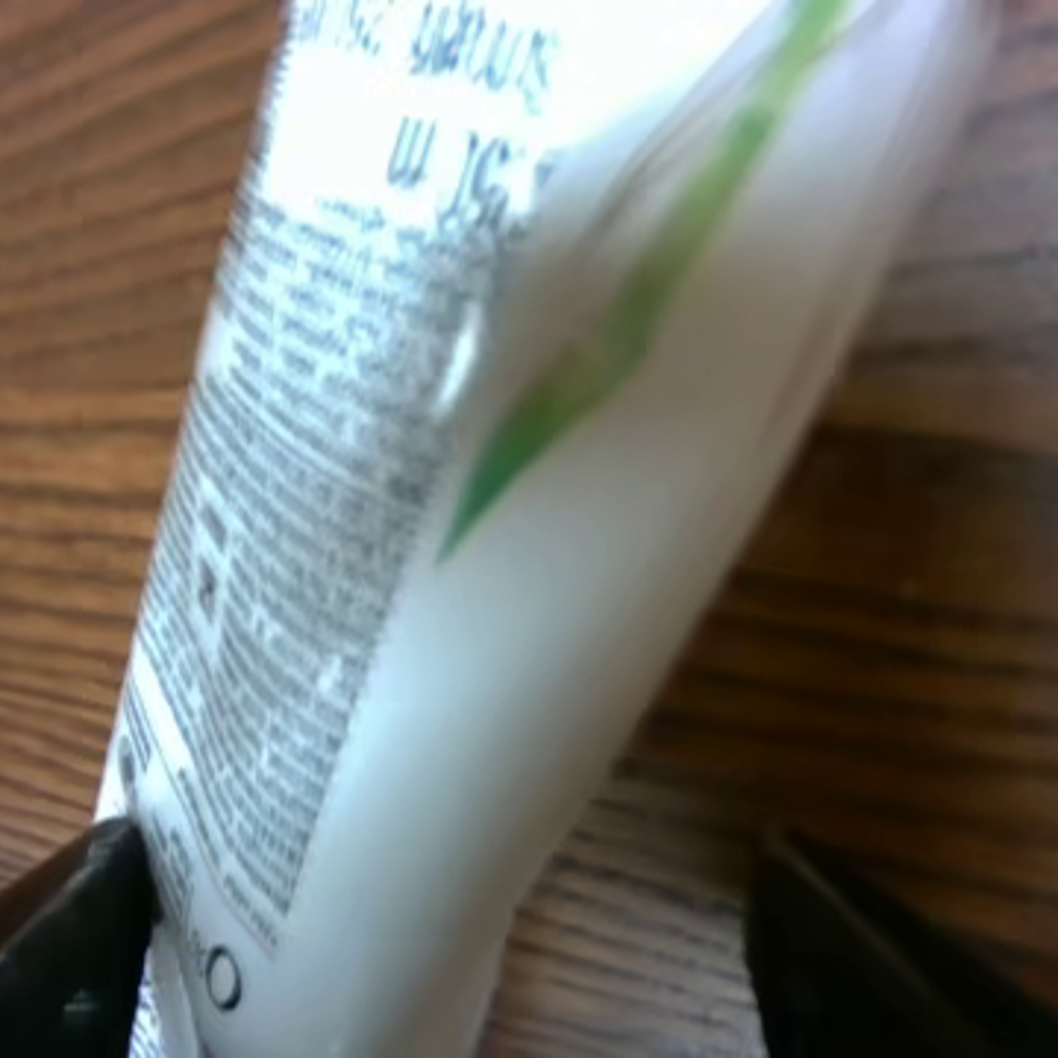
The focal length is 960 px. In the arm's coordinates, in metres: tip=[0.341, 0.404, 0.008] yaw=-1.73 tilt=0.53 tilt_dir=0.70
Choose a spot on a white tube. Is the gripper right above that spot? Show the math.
White tube: pixel (586, 189)
Where the gripper would land: (447, 874)
Offset right in the image ≈ 0.018 m
Offset up in the image ≈ 0.061 m
Image right, in the arm's axes = (cos(yaw), sin(yaw)) = (cos(-1.73), sin(-1.73)) = (-0.159, -0.987)
Image up, in the arm's axes = (-sin(yaw), cos(yaw)) = (0.987, -0.159)
Move = offset right · image right + offset up · image up = 0.018 · (-0.159, -0.987) + 0.061 · (0.987, -0.159) = (0.057, -0.027) m
Target = tip + move = (0.341, 0.404) + (0.057, -0.027) = (0.398, 0.377) m
Length of the move = √(0.057² + (-0.027)²) = 0.063 m
Lined up (within 0.02 m)? 0.063 ≥ 0.02, so no
